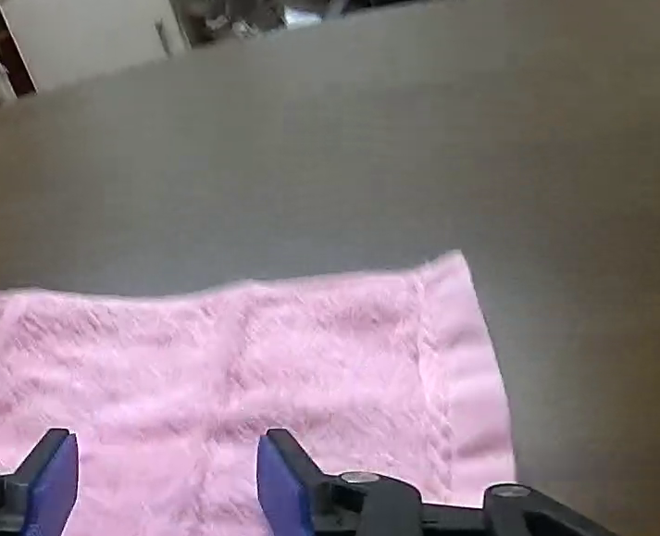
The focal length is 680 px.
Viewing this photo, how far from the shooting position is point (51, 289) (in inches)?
11.74

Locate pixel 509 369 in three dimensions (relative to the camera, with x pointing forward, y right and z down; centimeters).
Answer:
(20.6, 5.6, 3.0)

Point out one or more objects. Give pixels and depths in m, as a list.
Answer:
- dark brown table [379,145]: 0.344 m

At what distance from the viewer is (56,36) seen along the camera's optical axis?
1.518 metres

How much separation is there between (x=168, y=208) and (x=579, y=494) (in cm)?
24.3

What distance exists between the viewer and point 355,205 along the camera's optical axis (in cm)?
30.2

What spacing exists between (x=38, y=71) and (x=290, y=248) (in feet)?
5.059

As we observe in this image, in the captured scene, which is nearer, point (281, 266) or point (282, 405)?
point (282, 405)

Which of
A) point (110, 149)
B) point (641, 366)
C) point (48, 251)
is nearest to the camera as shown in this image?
point (641, 366)

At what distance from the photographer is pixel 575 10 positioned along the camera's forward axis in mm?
462

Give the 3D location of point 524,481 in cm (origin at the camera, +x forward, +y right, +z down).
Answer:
(17.2, 5.4, 5.5)

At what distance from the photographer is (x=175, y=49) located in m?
1.538

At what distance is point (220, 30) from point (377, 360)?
59.16 inches

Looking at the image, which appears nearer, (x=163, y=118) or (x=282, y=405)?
(x=282, y=405)

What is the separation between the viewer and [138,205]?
347 millimetres

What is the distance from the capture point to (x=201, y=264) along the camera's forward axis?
290mm

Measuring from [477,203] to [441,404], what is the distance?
0.384 feet

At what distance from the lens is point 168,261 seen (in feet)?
0.971
